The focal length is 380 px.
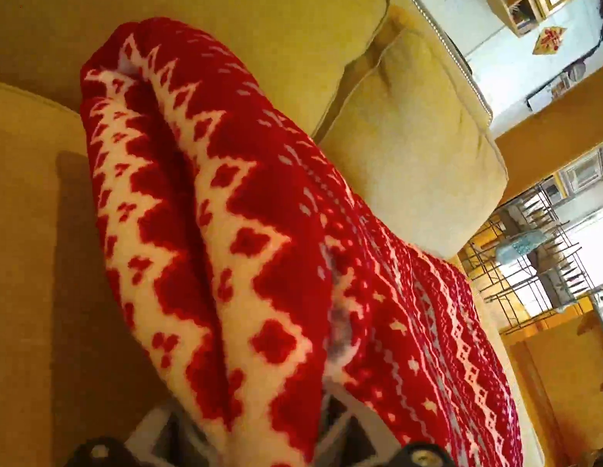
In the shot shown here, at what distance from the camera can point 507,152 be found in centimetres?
357.4

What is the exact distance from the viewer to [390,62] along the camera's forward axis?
0.550 meters

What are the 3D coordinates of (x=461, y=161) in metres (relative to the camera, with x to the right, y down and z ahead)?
(0.302, -0.137, 0.722)

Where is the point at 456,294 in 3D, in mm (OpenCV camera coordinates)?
(186, 71, 448)

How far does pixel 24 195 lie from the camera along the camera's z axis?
7.85 inches

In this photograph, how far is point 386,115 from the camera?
58.2 centimetres

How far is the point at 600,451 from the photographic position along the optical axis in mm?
1471

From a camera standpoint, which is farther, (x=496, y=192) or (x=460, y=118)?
(x=496, y=192)

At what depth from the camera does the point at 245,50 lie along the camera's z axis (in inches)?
14.87

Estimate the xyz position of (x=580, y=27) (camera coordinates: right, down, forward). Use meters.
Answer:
(2.153, -1.612, 2.649)

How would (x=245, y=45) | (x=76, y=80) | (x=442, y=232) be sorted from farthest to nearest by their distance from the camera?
(x=442, y=232) → (x=245, y=45) → (x=76, y=80)

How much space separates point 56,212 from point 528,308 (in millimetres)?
5027

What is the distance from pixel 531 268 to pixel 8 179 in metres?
4.291

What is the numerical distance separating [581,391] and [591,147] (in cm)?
226.0

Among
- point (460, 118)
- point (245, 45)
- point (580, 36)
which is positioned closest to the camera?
point (245, 45)

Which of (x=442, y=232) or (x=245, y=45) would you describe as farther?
(x=442, y=232)

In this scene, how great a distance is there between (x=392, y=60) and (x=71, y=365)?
55.1 cm

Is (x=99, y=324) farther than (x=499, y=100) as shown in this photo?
No

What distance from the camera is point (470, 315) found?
17.67 inches

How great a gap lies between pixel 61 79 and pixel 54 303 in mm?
211

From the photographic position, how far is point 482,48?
8.787 ft

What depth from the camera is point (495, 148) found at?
2.762 ft

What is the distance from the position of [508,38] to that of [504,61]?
21.3 centimetres
